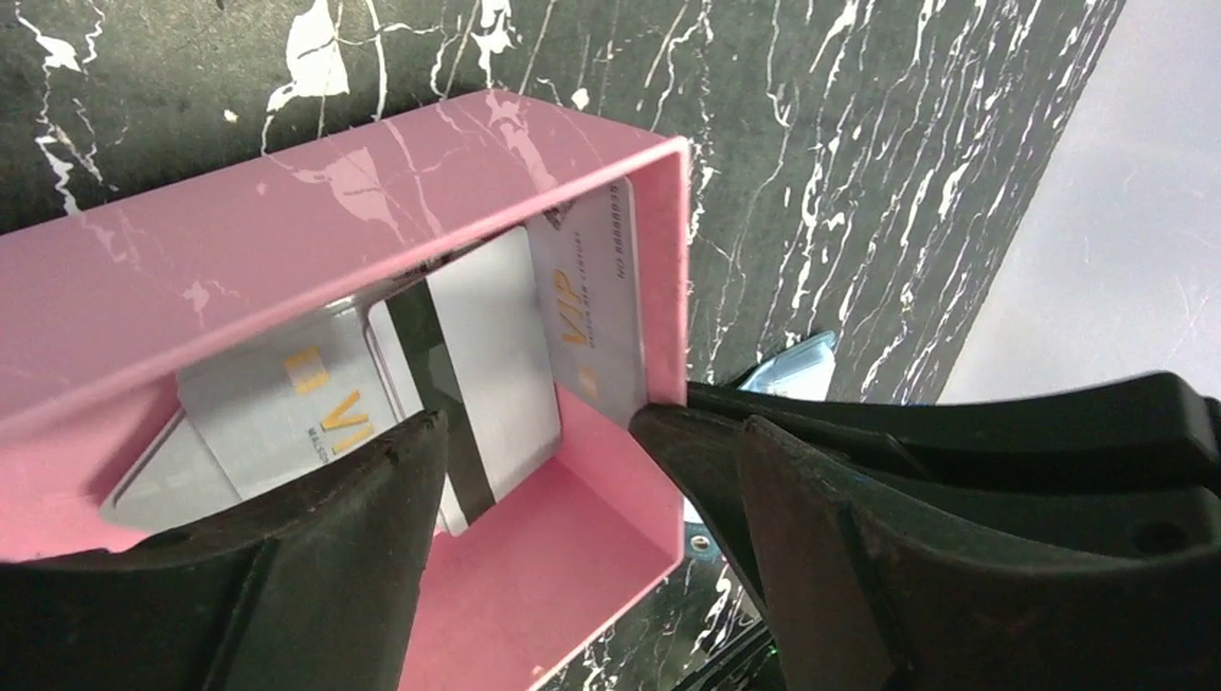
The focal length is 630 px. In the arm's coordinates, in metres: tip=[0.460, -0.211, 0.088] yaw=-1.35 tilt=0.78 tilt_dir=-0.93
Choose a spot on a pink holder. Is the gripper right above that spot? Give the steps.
Pink holder: pixel (146, 281)
Spot straight below the gripper: (469, 337)
Error right in the image ~ -0.070 m
Error up in the image ~ 0.053 m
Image right, in the arm's axes = (cos(yaw), sin(yaw)) = (cos(-1.35), sin(-1.35)) = (0.219, -0.976)
Image up, in the arm's axes = (-sin(yaw), cos(yaw)) = (0.976, 0.219)
Move = error right * image right + error up * image up = -0.070 * (0.219, -0.976) + 0.053 * (0.976, 0.219) = (0.036, 0.080) m
New position = tip + move = (0.460, -0.211) + (0.036, 0.080) = (0.496, -0.131) m
Length of the move = sqrt(0.036**2 + 0.080**2) = 0.088 m
Lined up (within 0.02 m)? 0.088 >= 0.02, so no
